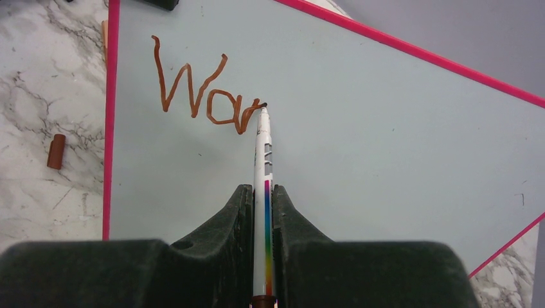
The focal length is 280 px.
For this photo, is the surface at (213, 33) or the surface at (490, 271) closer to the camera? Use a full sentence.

Of the surface at (490, 271) and the surface at (213, 33), the one nearer the lens is the surface at (213, 33).

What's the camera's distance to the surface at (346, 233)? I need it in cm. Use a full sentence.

Along the camera's viewing axis, the surface at (346, 233) is 28.0 centimetres out.

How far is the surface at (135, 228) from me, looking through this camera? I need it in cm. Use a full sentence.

The distance between the lens and the surface at (135, 228) is 25.5 centimetres.

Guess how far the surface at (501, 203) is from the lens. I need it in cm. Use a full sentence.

From where the picture was taken, the surface at (501, 203) is about 27.0 centimetres away.

